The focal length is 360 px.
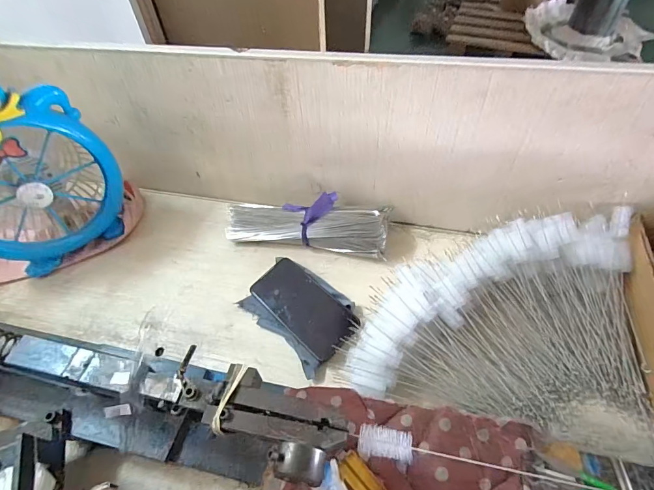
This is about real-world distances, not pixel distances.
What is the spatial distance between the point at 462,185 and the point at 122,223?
56.0 centimetres

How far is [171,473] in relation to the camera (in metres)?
0.414

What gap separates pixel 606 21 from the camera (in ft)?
7.010

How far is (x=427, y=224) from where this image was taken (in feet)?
2.014

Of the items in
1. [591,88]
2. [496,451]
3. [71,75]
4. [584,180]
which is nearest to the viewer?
[496,451]

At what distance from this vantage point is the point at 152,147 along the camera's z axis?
2.062 feet

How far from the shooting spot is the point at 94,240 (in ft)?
2.060

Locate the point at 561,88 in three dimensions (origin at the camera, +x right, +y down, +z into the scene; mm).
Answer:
(267, -178, 415)

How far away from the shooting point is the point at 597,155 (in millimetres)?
463

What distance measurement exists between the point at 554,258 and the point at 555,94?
0.207 metres

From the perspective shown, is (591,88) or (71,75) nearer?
(591,88)

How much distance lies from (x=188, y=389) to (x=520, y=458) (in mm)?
322

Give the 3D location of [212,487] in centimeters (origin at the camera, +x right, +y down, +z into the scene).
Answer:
(-12.7, 26.9, 40.5)

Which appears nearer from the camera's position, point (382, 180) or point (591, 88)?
point (591, 88)

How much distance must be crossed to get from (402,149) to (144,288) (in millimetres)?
447

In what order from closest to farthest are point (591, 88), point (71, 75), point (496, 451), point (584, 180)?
point (496, 451) → point (591, 88) → point (584, 180) → point (71, 75)

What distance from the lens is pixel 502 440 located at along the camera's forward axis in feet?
1.202

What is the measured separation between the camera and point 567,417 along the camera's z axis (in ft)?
1.417

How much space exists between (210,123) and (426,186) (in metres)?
0.346

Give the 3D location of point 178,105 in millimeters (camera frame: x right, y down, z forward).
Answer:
(-223, -209, 549)

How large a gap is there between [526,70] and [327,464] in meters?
0.450

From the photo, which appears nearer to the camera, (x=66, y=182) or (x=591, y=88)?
(x=591, y=88)

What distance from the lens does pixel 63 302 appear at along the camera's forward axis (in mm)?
566
